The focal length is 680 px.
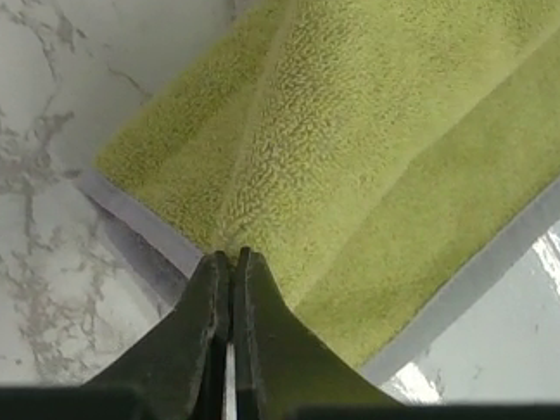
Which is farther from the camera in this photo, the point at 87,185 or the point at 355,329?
the point at 355,329

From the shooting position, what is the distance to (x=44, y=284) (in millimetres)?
221

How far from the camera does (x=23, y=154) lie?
211mm

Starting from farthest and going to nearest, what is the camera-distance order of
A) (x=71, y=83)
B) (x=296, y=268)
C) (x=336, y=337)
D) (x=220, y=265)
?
1. (x=336, y=337)
2. (x=71, y=83)
3. (x=296, y=268)
4. (x=220, y=265)

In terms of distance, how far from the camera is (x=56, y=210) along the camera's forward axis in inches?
8.61

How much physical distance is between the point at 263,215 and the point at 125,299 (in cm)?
10.0

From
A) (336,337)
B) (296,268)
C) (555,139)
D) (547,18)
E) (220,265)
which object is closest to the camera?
(220,265)

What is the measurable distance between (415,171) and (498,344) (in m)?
0.101

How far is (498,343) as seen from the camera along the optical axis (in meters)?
0.316

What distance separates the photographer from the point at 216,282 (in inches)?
4.86

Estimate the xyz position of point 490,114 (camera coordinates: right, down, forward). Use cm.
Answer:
(8.5, -3.9, 27.9)

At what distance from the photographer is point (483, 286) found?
0.947 ft

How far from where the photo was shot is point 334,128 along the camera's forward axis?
0.164 m

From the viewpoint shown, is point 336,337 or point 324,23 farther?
point 336,337

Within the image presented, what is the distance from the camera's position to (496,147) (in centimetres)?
28.3

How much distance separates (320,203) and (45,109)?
0.103 meters

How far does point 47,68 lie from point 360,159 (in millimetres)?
107

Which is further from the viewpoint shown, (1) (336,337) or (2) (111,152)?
(1) (336,337)

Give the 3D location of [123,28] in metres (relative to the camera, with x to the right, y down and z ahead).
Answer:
(-0.052, -0.060, 0.218)

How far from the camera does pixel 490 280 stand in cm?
29.0

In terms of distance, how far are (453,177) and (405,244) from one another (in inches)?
1.34

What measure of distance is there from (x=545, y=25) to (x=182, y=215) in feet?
0.384

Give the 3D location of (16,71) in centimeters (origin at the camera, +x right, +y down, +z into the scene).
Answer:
(-8.3, -4.3, 20.6)
